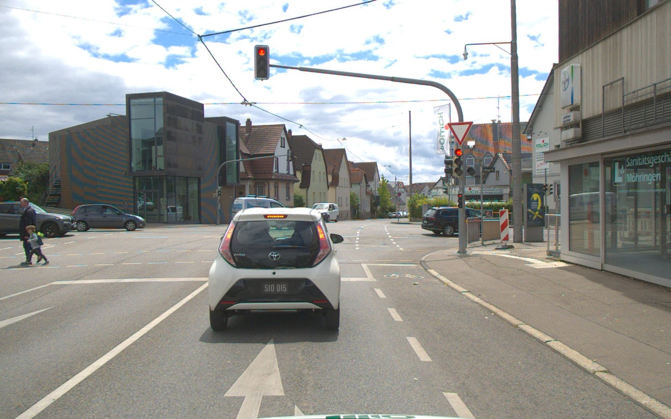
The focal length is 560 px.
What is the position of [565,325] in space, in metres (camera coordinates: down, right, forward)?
(1.47, 2.88, 7.26)

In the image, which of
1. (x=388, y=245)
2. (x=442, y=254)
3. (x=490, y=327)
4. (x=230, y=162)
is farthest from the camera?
(x=230, y=162)

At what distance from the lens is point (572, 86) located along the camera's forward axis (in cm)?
1225

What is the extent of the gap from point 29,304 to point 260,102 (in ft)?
80.7

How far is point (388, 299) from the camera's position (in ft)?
31.2

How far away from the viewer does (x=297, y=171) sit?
77.1 m

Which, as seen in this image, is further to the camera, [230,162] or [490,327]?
[230,162]

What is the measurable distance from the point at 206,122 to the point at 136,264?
121 feet

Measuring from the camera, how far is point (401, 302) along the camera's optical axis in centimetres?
915

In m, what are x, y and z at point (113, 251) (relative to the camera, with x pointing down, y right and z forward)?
(1.54, -8.04, 19.94)

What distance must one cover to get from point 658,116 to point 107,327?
899 centimetres

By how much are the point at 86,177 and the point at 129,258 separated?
34.7m

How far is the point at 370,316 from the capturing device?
7838 millimetres

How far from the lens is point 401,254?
18.6 m

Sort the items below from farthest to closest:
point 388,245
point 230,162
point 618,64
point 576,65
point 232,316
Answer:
point 230,162, point 388,245, point 576,65, point 618,64, point 232,316

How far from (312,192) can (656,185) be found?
69145 millimetres

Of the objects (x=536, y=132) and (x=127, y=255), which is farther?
(x=536, y=132)

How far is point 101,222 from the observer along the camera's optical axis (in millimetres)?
30596

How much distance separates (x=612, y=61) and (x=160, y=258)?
12.9m

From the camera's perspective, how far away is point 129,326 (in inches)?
287

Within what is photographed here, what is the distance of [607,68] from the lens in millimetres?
11146

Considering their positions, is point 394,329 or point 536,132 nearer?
point 394,329

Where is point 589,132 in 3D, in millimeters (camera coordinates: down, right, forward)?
(-1538, 5400, 12288)
